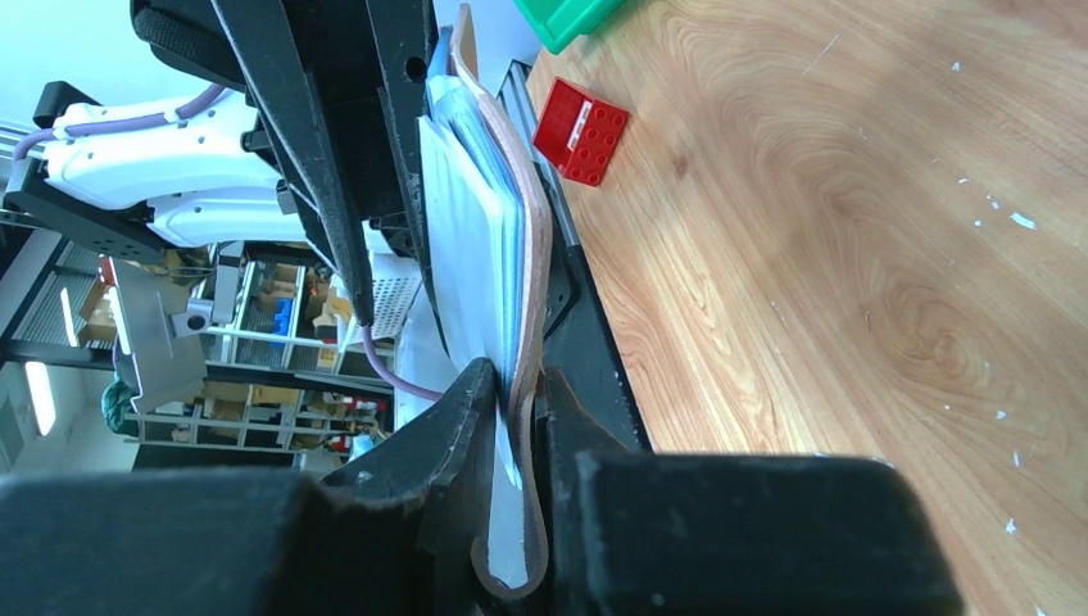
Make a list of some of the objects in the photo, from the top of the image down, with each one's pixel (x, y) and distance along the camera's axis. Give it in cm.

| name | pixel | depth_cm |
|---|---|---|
| red plastic box | [579, 131] | 46.9 |
| cardboard box | [268, 286] | 394.2 |
| cardboard box | [96, 308] | 381.3 |
| metal storage shelf | [53, 316] | 373.6 |
| metal storage shelf | [250, 339] | 394.1 |
| cardboard box | [261, 394] | 450.9 |
| cardboard box | [221, 410] | 458.7 |
| metal storage shelf | [281, 420] | 455.1 |

